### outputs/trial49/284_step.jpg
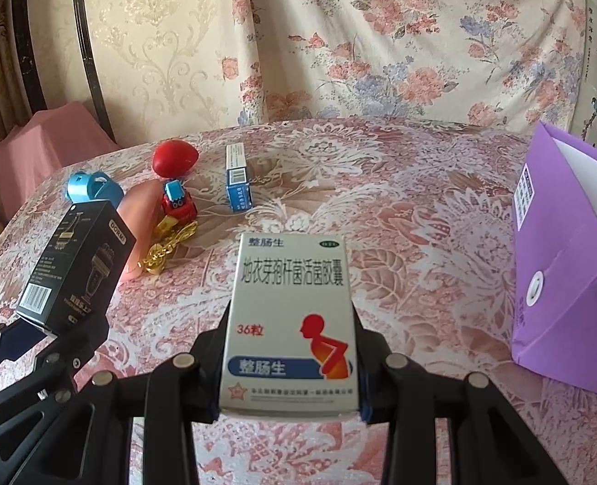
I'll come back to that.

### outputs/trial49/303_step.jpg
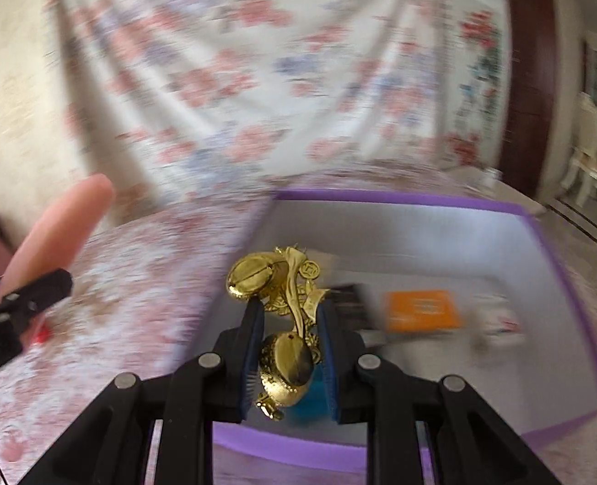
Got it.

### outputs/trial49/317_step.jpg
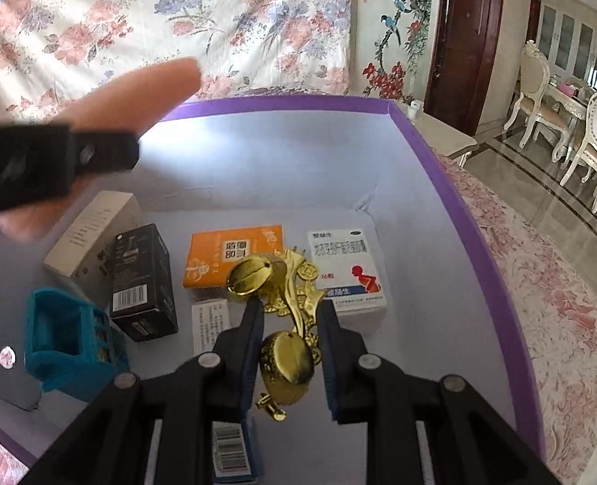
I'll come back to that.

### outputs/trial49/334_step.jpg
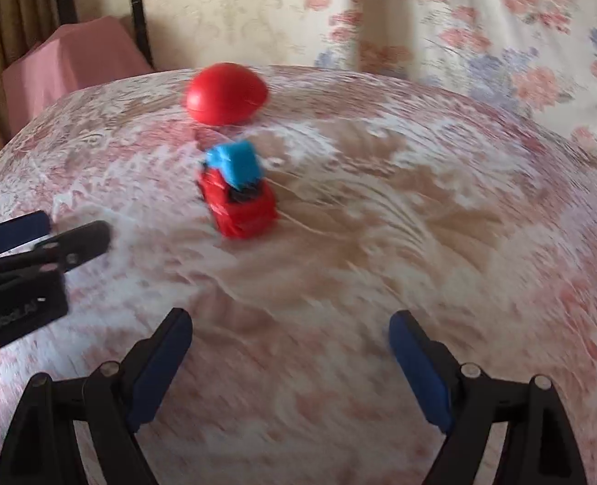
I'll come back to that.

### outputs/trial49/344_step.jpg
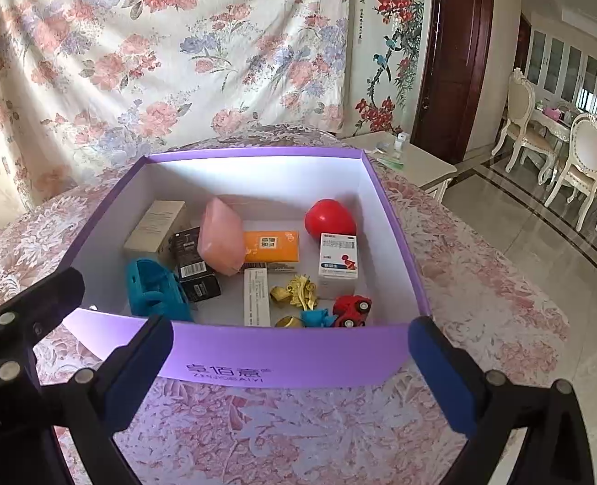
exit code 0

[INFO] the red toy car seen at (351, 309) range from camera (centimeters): 25
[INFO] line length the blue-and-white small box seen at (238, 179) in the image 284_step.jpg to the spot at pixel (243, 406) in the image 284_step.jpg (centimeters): 26
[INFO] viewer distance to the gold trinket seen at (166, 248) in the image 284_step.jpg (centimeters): 24
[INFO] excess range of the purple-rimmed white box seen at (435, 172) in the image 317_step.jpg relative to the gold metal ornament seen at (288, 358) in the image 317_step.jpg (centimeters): 3
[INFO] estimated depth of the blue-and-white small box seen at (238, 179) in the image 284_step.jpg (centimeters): 30
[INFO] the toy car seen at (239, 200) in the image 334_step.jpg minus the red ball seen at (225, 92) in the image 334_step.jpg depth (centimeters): -5
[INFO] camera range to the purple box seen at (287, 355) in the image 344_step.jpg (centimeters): 18
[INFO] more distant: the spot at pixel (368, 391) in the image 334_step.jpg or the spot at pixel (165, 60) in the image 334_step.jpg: spot at pixel (165, 60) in the image 334_step.jpg
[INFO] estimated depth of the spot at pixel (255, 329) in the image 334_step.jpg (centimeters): 12
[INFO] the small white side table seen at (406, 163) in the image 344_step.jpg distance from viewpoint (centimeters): 107
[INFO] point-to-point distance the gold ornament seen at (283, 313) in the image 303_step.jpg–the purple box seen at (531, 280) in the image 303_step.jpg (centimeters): 28
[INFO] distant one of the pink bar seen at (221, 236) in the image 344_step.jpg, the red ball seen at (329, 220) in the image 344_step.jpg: red ball
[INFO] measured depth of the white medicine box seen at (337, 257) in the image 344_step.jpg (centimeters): 30
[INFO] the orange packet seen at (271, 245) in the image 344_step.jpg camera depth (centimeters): 32
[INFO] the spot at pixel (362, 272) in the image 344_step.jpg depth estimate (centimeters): 33
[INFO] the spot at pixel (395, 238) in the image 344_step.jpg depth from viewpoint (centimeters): 23
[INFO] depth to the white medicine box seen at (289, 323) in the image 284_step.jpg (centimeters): 9
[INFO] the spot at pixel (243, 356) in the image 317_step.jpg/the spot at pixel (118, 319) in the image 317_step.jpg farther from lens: spot at pixel (118, 319) in the image 317_step.jpg
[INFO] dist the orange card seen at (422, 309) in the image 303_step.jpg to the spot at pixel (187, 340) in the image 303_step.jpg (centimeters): 25
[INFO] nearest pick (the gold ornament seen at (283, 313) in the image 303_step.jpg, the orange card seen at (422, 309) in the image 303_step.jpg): gold ornament
